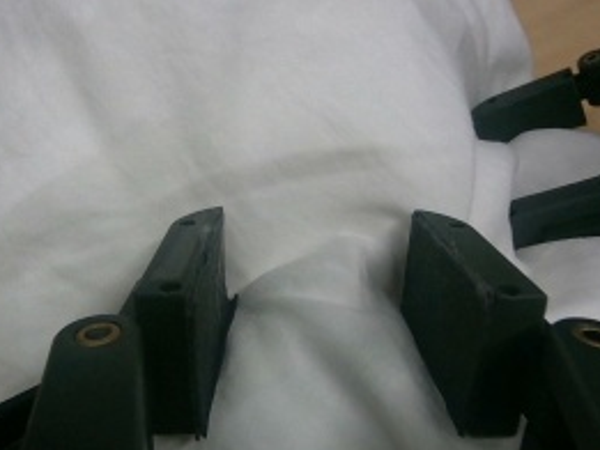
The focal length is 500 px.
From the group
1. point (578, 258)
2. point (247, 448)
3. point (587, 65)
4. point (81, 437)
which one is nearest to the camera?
point (81, 437)

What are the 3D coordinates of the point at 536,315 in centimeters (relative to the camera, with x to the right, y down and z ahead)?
(3.4, 1.3, 7.3)

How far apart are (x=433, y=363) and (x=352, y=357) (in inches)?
0.56

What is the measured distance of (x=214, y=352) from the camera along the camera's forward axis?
89 mm

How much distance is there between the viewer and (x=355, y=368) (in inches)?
3.51

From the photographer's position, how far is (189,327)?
7.4cm

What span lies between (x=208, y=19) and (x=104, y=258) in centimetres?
6.2

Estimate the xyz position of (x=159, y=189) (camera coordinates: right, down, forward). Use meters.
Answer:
(-0.032, -0.008, 0.111)

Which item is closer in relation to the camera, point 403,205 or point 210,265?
point 210,265

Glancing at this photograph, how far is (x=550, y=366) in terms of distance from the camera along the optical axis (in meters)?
0.069

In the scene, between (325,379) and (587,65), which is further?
(587,65)

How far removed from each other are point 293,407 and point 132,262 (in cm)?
4.8

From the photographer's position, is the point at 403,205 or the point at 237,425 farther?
the point at 403,205

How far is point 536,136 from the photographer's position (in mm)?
193

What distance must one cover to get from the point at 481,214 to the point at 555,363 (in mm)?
79

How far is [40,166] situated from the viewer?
0.341ft

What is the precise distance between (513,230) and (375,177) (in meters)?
0.070

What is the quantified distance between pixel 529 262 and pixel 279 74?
94mm

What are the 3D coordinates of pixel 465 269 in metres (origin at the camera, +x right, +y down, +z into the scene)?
(0.026, 0.007, 0.081)

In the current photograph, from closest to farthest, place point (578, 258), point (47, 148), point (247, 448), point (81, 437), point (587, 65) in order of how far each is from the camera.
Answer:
1. point (81, 437)
2. point (247, 448)
3. point (47, 148)
4. point (578, 258)
5. point (587, 65)

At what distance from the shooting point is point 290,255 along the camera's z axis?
111mm

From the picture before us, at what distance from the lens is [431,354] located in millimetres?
91

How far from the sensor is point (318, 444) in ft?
0.270
